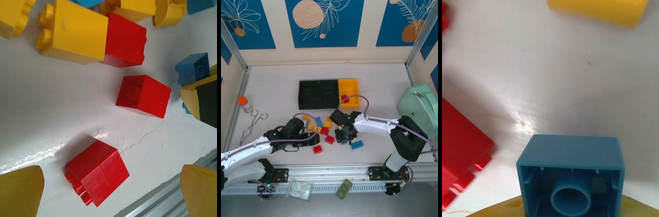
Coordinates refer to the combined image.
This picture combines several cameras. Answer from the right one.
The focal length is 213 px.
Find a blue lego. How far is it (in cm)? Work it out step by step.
Location: (570, 162)
Edge pixels: (522, 197), (621, 197)
Size in the image = 621 − 522 = 99 px
Physical size ≈ 3.1 cm
Depth = focal length × physical size / size in the image = 213 × 3.1 / 99 = 6.7 cm
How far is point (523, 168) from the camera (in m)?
0.07
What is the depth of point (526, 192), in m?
0.07
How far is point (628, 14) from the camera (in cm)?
6.7
